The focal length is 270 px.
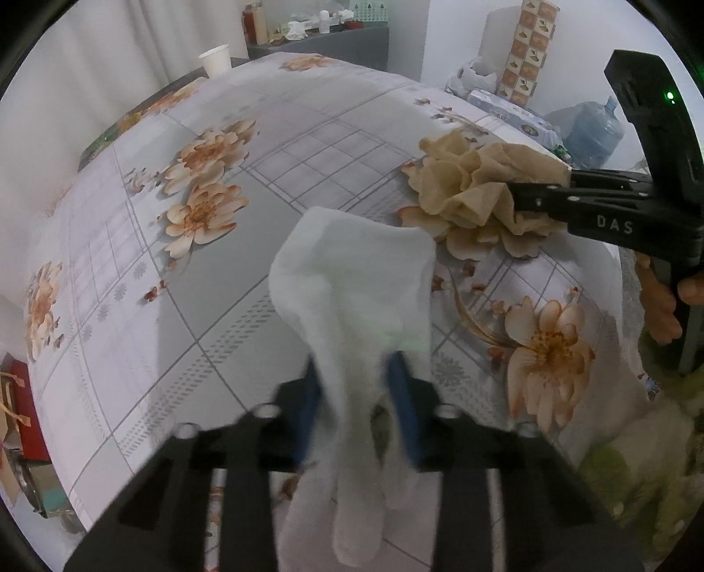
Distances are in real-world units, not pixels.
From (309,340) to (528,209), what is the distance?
15.0 centimetres

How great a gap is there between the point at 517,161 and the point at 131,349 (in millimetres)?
279

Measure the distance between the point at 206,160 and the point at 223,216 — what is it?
3.36 inches

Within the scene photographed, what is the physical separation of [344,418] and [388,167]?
6.50 inches

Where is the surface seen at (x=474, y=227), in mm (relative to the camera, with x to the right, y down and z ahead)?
(76, -44, 155)

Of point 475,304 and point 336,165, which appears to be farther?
point 336,165

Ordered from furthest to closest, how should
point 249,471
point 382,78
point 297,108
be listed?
1. point 382,78
2. point 297,108
3. point 249,471

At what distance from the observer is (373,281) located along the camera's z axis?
138 millimetres

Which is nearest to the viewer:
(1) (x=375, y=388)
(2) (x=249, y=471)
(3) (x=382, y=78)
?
(2) (x=249, y=471)

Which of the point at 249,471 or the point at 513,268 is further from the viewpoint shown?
the point at 513,268

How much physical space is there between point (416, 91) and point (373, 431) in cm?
32.3

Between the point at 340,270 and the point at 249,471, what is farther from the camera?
the point at 340,270

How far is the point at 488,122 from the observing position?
214mm

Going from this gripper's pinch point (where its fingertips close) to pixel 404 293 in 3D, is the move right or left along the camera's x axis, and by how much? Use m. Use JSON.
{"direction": "right", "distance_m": 0.026}

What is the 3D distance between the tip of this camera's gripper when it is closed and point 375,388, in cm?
1.7

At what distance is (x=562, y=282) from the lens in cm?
14.1

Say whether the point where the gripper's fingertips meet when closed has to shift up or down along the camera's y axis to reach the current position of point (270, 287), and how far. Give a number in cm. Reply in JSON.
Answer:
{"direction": "up", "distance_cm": 4.0}

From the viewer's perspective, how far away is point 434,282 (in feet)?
0.469

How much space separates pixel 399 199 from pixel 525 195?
0.083m

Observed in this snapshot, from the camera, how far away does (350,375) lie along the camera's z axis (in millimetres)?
121

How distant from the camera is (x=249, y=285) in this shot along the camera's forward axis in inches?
5.66

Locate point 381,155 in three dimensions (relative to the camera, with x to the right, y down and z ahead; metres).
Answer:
(0.021, -0.107, 0.185)

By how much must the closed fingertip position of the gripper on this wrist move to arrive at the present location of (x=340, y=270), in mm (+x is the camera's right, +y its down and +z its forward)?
(-6, -48, 10)

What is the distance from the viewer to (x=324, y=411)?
112mm

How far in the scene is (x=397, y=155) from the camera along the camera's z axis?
0.605ft

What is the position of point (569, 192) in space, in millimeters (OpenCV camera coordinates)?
(132, -64, 117)

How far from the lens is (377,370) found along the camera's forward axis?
0.402 feet
